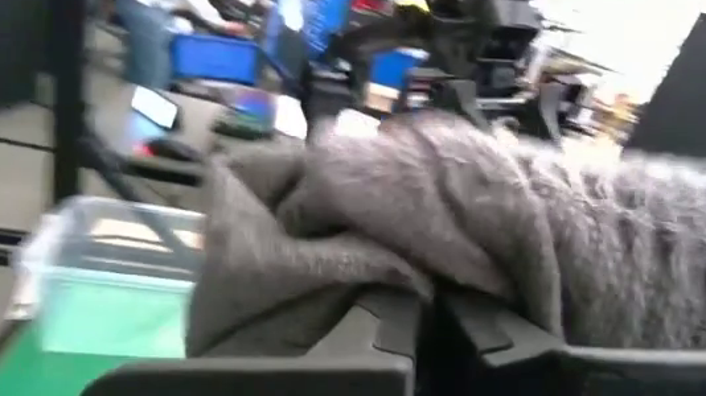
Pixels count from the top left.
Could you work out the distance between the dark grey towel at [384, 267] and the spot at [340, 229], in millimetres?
15 mm
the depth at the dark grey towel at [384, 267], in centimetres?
8.6 cm
